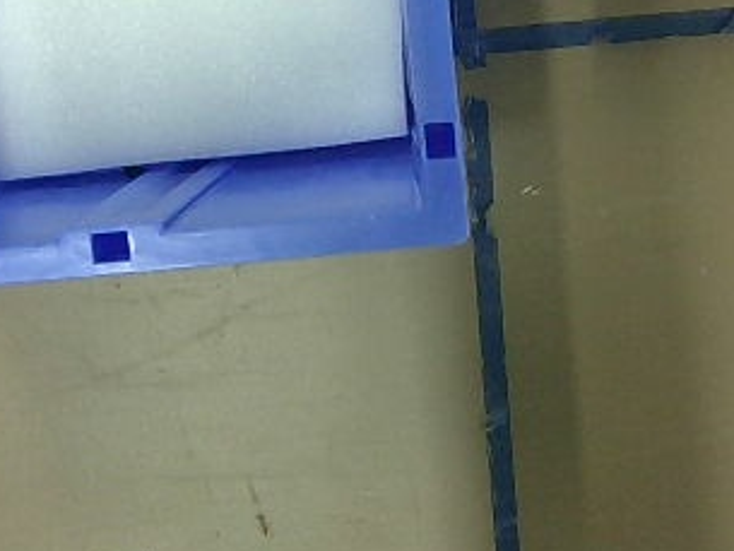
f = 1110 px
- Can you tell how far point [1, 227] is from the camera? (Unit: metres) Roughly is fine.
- 0.36 m
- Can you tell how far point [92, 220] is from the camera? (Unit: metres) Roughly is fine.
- 0.35 m
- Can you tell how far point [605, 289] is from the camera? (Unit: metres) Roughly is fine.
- 0.46 m
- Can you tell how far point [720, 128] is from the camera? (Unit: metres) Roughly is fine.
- 0.44 m
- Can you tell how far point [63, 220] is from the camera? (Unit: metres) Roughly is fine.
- 0.37 m
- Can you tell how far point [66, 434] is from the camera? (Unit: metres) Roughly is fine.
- 0.48 m
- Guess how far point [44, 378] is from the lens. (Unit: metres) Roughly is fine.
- 0.48 m
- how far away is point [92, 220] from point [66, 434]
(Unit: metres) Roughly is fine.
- 0.17 m
